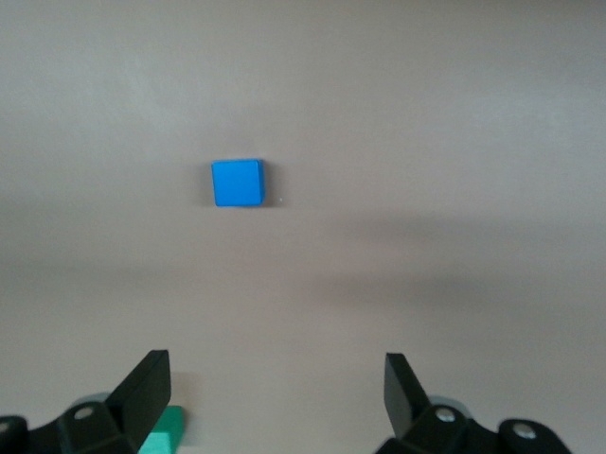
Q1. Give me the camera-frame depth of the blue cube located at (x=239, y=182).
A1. 400 mm.

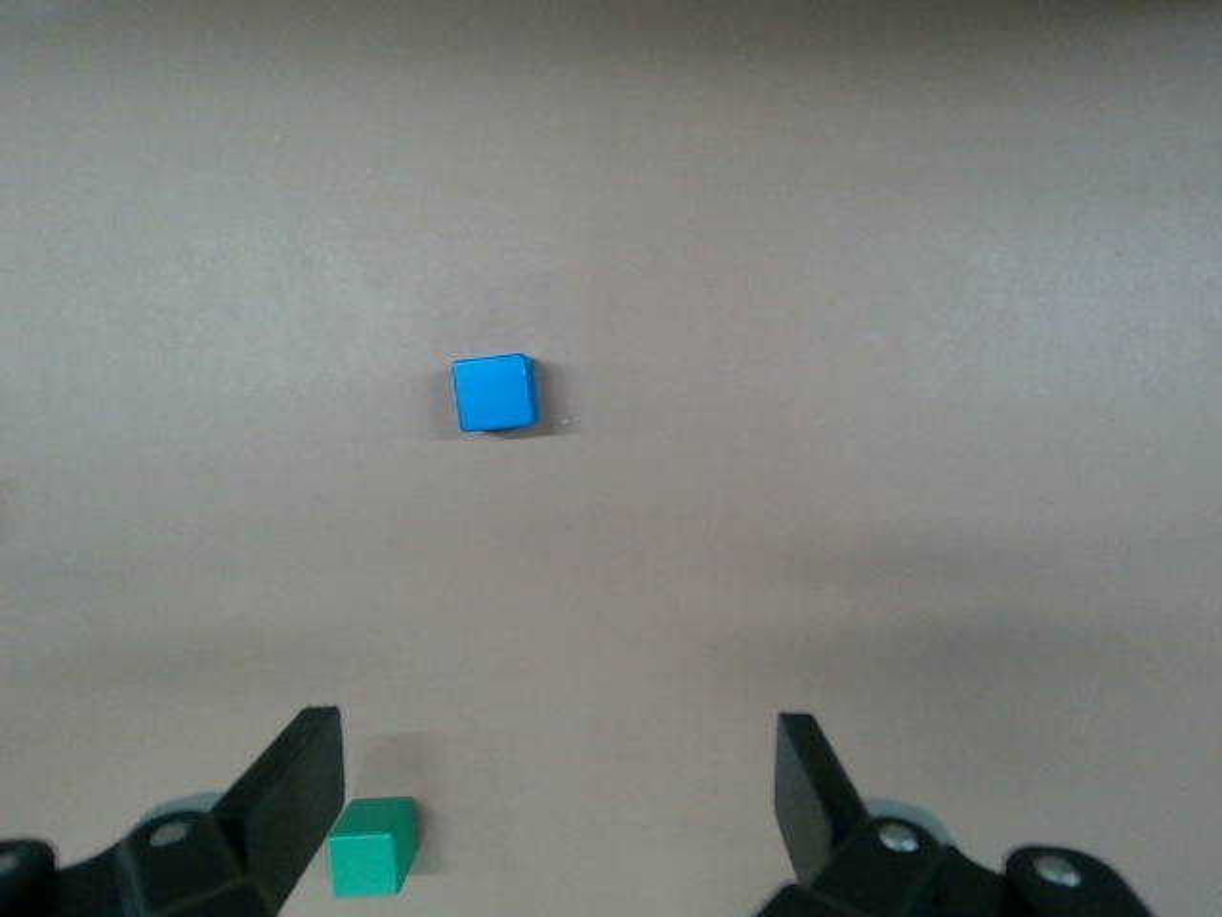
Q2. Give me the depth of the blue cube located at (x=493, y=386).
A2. 506 mm.

